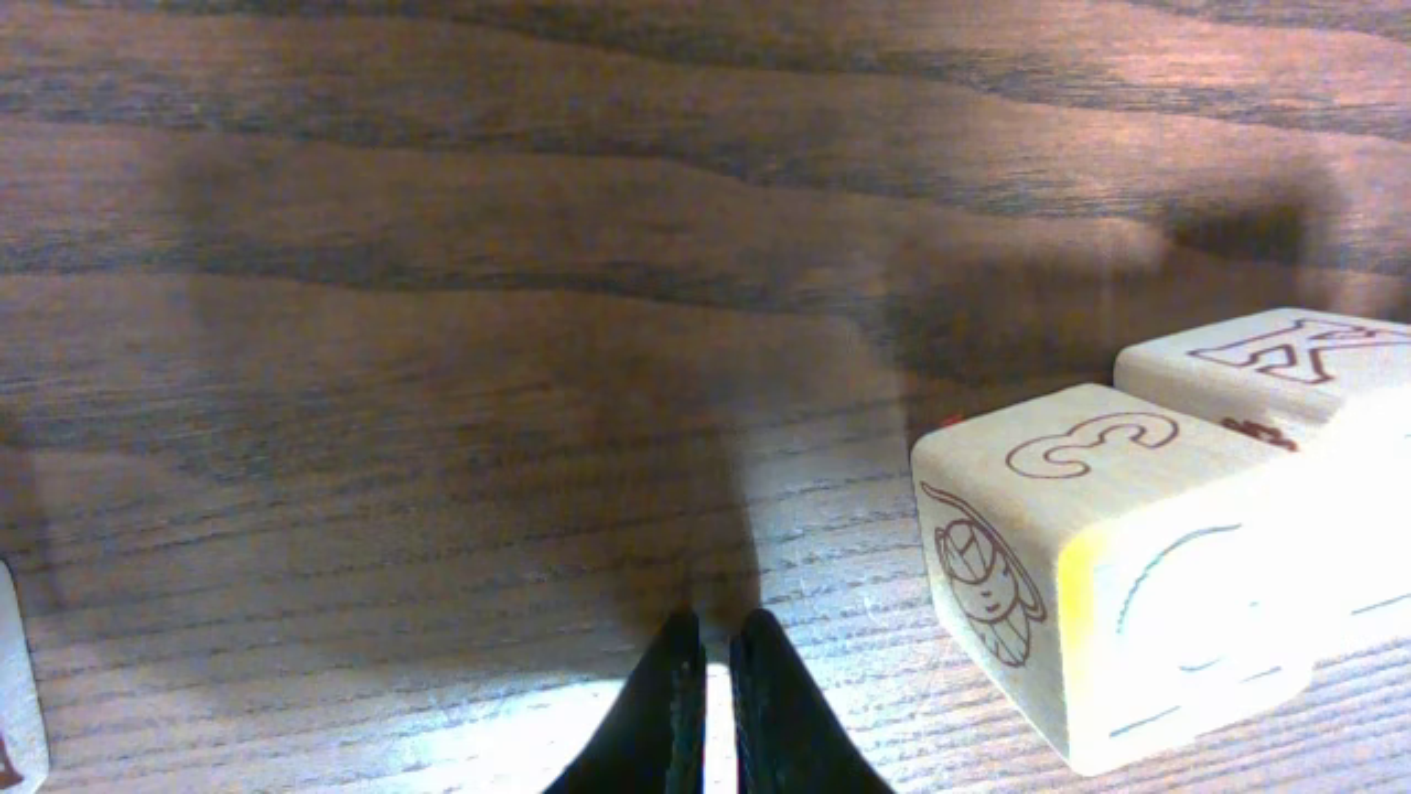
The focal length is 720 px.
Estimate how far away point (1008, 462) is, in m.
0.081
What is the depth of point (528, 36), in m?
0.074
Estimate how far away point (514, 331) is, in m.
0.081
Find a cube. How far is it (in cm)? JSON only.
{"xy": [1118, 598], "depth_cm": 7.0}
